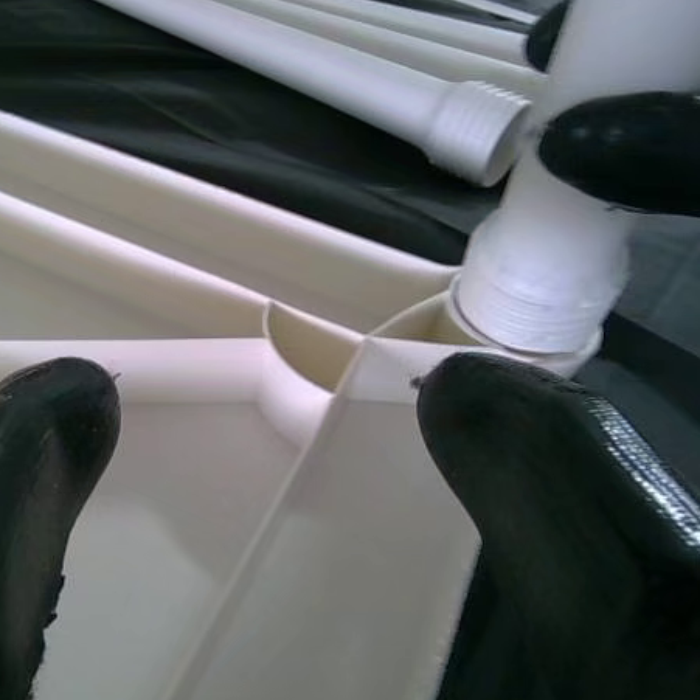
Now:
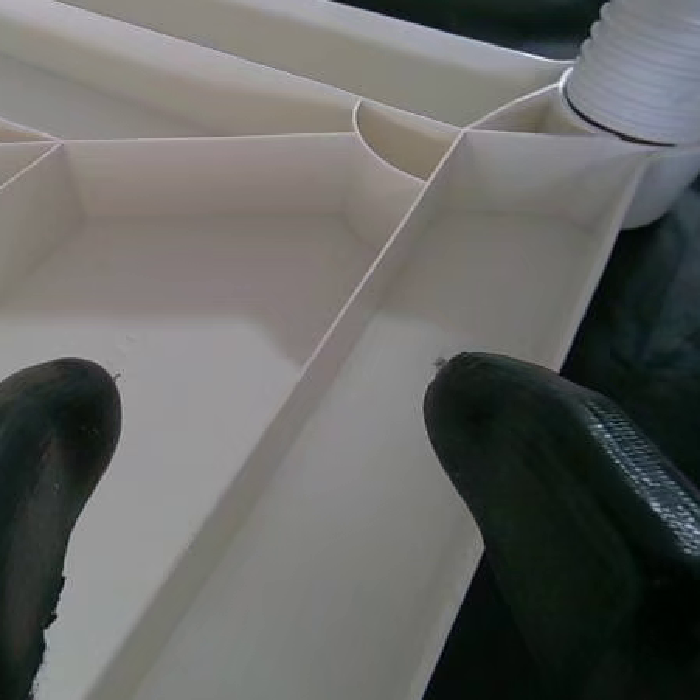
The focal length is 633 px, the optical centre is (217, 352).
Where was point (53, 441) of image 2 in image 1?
on the gripper
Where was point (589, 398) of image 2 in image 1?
on the gripper
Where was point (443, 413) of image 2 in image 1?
on the gripper
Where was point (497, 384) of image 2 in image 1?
on the gripper
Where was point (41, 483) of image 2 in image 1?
on the gripper
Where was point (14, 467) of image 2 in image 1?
on the gripper
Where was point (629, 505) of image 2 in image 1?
on the gripper
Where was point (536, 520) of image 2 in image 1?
on the gripper
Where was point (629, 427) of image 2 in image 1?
on the gripper
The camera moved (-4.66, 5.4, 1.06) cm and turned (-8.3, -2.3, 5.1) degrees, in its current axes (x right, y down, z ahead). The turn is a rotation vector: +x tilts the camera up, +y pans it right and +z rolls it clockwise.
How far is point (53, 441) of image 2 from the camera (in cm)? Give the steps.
Same point in image 1: it moves with the camera, so can't triangulate
Depth by eye ≈ 7.6 cm
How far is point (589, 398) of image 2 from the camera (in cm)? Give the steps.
Same point in image 1: it moves with the camera, so can't triangulate
Depth by eye ≈ 7.5 cm
